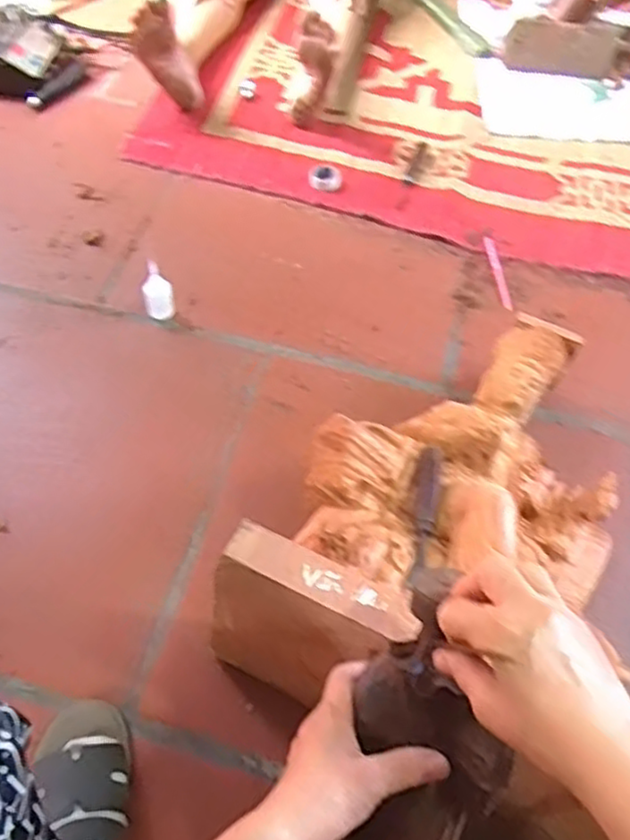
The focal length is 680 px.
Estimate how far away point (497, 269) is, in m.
1.074
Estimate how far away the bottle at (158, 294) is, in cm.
99.3
